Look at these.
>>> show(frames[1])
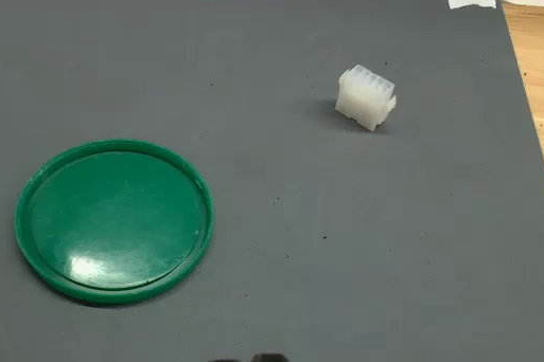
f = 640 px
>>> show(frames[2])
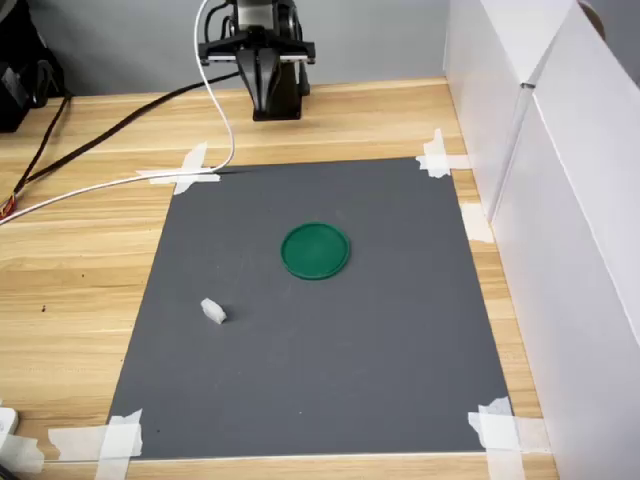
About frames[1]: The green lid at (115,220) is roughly 0.087 m across.
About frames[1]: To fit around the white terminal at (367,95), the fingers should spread 0.031 m.
